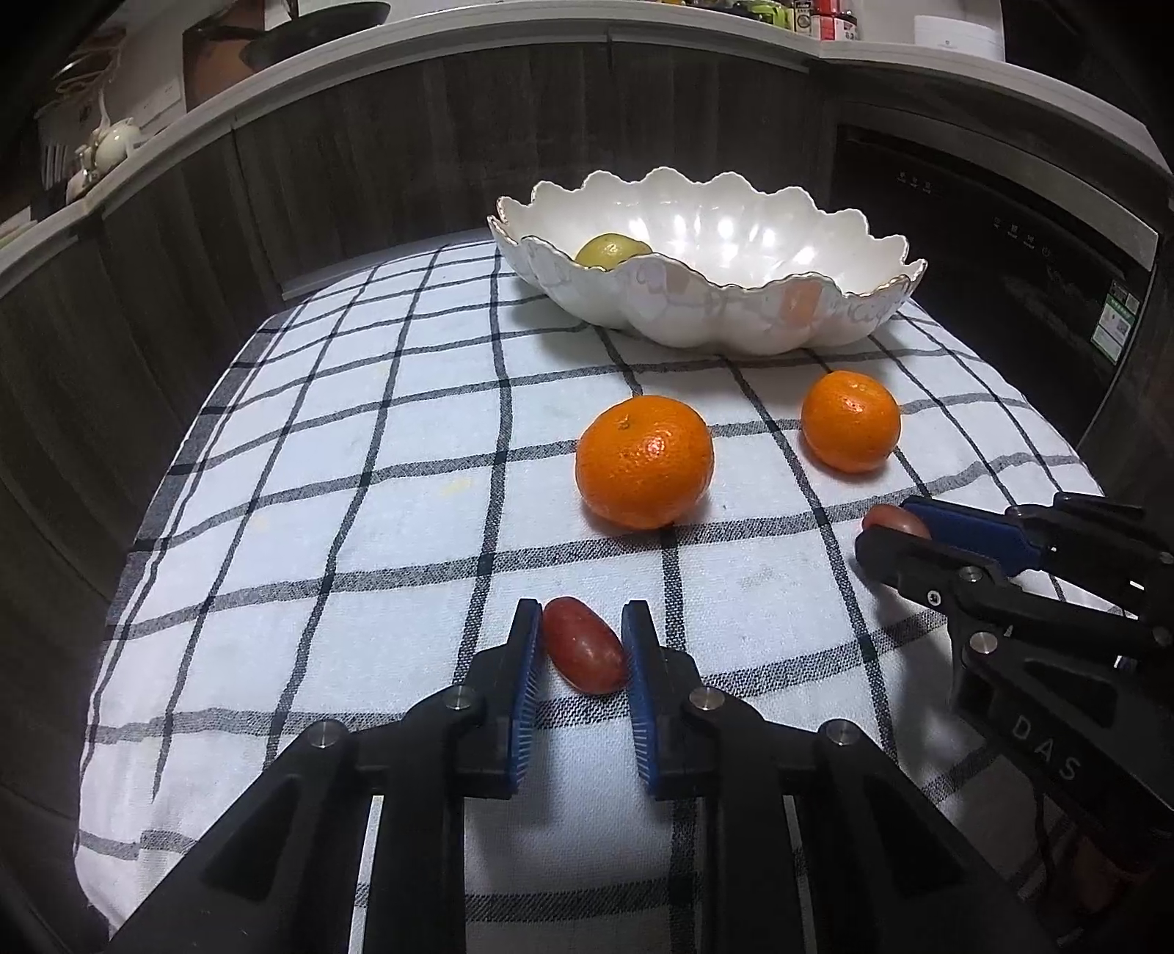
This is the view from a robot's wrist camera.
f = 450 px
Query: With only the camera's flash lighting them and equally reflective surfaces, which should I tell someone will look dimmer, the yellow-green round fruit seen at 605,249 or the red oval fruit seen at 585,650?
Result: The yellow-green round fruit.
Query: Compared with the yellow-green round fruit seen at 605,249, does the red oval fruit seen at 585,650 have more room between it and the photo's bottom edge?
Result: No.
